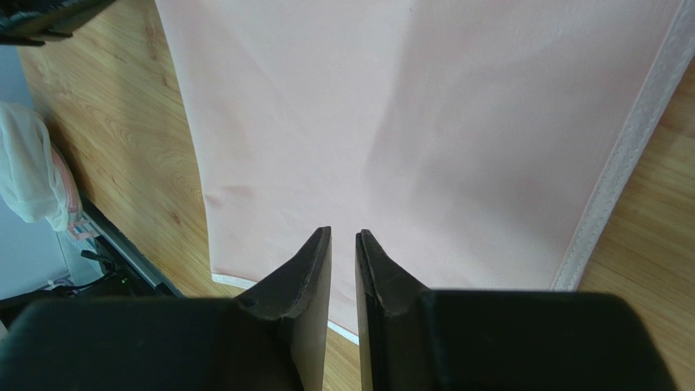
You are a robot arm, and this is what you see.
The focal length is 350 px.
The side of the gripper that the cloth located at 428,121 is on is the right.
